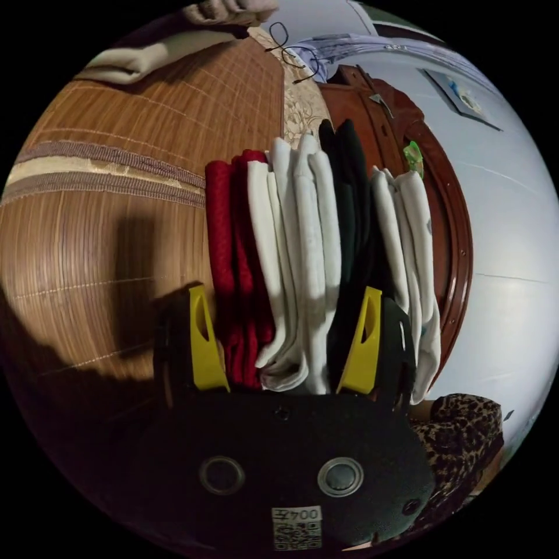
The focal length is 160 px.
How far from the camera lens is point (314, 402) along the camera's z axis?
4.8cm
